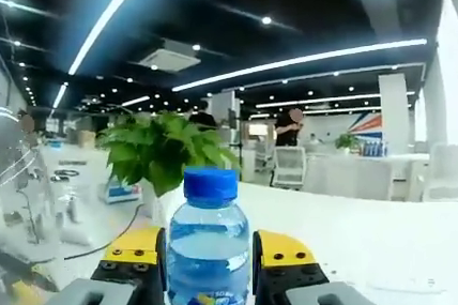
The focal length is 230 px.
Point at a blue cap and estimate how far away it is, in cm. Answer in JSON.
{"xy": [209, 186], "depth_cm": 14.7}
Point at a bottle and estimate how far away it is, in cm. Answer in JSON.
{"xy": [209, 269], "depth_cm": 13.0}
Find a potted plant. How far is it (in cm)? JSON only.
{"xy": [152, 149], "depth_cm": 55.3}
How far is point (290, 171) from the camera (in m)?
2.723
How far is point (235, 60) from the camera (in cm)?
416.5
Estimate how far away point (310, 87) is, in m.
4.929
